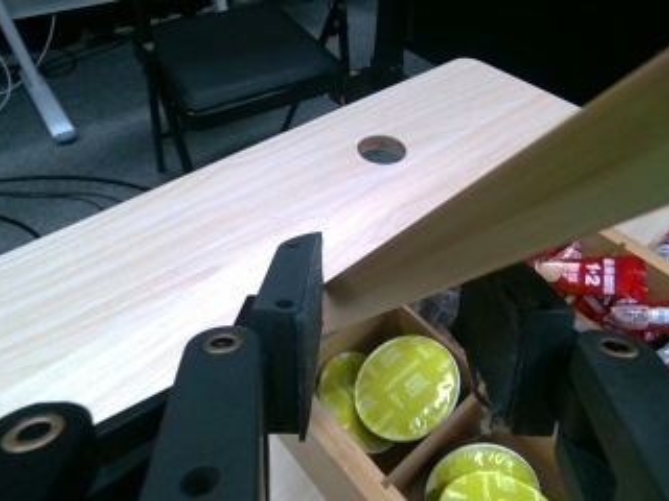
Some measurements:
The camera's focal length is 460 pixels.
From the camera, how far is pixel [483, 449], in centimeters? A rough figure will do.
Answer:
approx. 20 cm
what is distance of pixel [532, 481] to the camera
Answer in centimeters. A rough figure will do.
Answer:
approx. 20 cm
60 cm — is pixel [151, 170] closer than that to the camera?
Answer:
no
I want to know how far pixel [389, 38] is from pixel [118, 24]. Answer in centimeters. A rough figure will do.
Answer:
approx. 121 cm
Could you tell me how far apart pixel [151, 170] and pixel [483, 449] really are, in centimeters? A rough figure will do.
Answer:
approx. 140 cm
